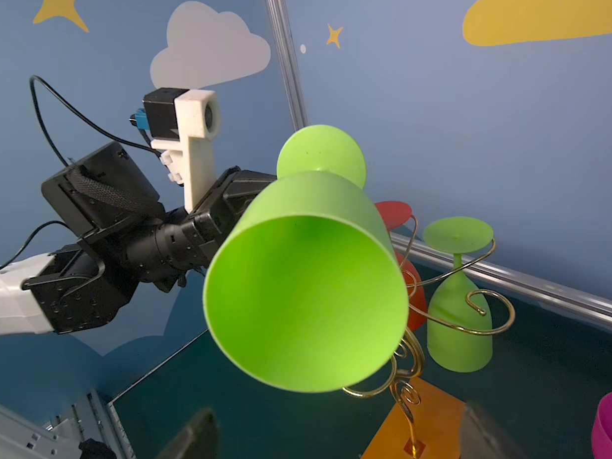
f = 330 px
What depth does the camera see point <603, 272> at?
561 mm
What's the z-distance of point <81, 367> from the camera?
781 mm
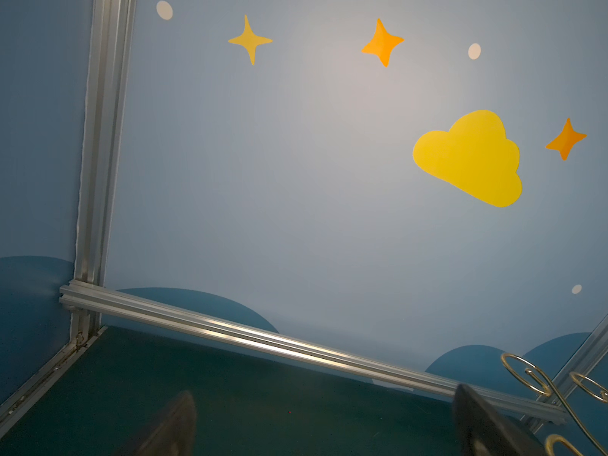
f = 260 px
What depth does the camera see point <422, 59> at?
422 mm
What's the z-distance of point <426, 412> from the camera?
579 mm
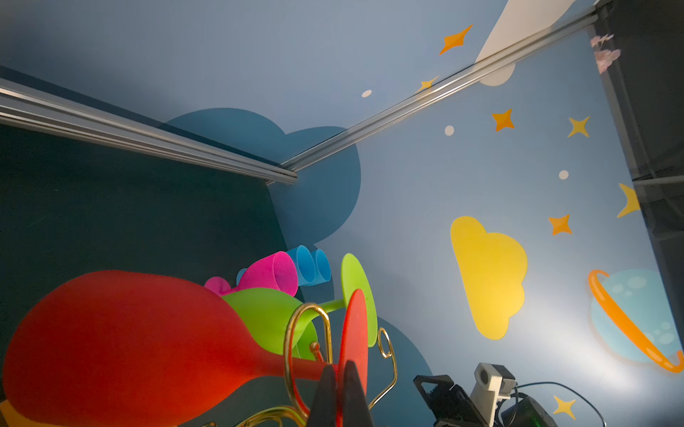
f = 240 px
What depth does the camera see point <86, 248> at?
320 mm
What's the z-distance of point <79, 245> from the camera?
315 mm
